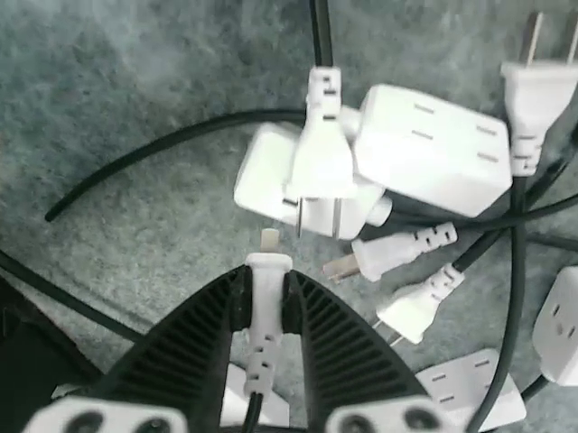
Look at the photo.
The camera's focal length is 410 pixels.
I want to know how far the white plug @ (268, 312) is from the camera. I need it in millimeters. A rough figure will do. Don't use digits.
Answer:
one hundred thirty millimetres
What's the depth of point (525, 339) in this frame? I need it in millimeters. A rough figure will do. Don't use digits.
Answer:
two hundred millimetres
What's the as-the-crow-flies distance from the white plug @ (268, 312) to point (102, 358)? I need it in millimeters. A rough figure will do. Don't use digits.
Answer:
one hundred thirty-eight millimetres
